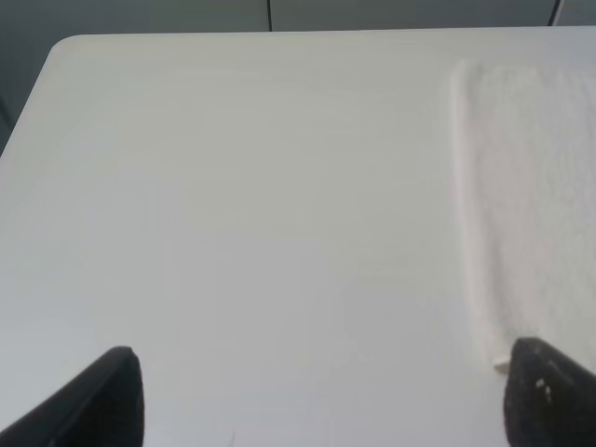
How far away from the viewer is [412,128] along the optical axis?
54.2 centimetres

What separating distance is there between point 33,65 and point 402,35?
488 mm

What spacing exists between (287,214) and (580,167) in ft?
0.86

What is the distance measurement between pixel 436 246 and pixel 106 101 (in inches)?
13.85

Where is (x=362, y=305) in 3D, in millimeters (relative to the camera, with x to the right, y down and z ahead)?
(48, 63, 418)

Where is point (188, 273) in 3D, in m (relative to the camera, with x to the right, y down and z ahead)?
(-0.084, 0.041, 0.437)

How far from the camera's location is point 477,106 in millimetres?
555

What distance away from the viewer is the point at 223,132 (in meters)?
0.54

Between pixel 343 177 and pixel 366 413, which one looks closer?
pixel 366 413

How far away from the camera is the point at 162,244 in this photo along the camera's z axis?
45.5 centimetres

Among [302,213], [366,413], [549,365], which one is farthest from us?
[302,213]

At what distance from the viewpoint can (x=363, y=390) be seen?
1.236 ft

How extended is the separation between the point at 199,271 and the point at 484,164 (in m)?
0.27

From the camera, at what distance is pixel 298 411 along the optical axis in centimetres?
36.7

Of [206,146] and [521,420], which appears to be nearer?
[521,420]

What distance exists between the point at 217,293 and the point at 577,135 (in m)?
0.36

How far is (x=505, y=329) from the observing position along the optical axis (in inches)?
15.94

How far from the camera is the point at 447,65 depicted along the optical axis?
0.60m

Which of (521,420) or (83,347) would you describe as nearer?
(521,420)

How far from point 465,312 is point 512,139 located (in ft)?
0.65

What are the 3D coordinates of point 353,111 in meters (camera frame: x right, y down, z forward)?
(0.055, -0.107, 0.558)

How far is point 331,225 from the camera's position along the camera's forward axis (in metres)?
0.47

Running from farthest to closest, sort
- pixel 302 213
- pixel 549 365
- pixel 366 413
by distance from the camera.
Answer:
pixel 302 213
pixel 366 413
pixel 549 365
